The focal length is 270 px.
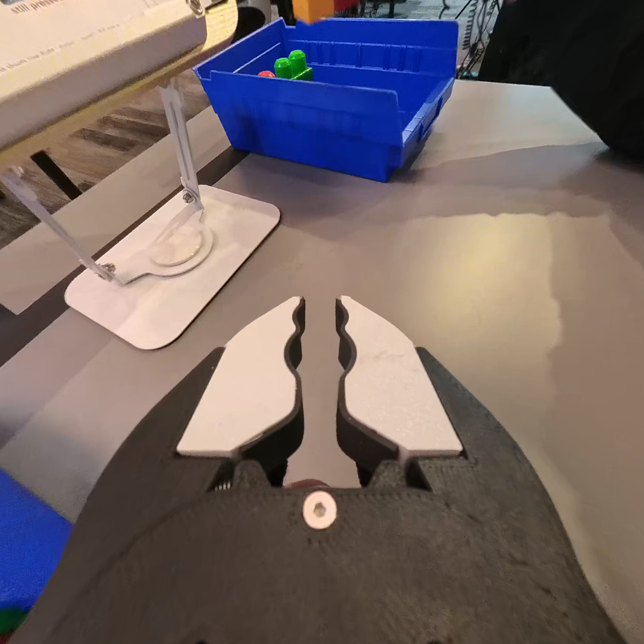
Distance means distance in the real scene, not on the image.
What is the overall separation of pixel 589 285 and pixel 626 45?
24.2 cm

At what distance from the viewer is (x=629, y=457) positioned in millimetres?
179

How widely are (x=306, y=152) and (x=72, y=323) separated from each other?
0.346m

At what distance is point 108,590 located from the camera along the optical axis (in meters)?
0.040

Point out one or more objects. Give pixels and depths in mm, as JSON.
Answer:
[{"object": "tilted instruction board", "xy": [87, 59], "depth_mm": 155}, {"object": "white-based stand", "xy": [167, 279], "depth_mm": 297}]

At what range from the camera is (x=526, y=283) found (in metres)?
0.255

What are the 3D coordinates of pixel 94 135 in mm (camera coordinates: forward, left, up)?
(2311, 1944, 1597)

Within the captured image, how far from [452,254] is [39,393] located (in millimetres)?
416

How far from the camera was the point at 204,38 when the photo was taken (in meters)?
0.213

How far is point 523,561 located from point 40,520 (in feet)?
0.857

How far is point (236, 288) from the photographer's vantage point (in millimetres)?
286

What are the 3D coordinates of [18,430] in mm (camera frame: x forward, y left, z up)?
(228, 256, -91)

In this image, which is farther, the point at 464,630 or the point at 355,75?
the point at 355,75

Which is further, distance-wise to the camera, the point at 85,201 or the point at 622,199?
the point at 85,201

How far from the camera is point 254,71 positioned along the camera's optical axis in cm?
42.4

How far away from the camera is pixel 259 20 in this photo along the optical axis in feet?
6.883

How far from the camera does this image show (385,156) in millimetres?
320

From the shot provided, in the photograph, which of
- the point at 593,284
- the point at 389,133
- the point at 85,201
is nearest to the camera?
the point at 593,284
